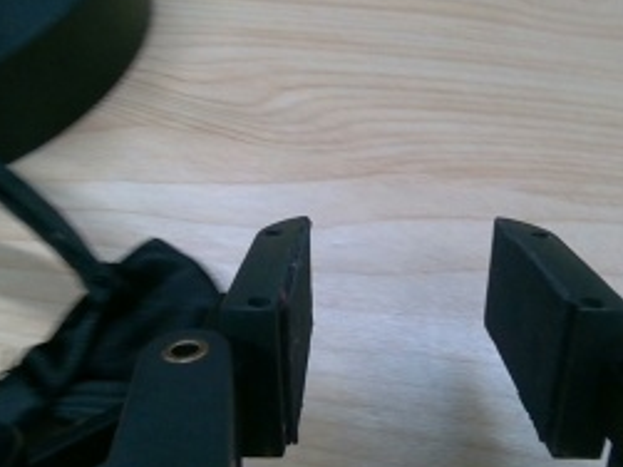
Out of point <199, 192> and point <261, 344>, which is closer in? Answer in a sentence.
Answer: Point <261, 344> is nearer the lens.
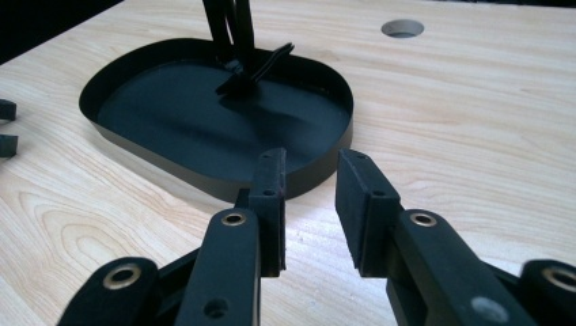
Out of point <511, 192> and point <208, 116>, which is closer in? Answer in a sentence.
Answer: Point <511, 192> is nearer the lens.
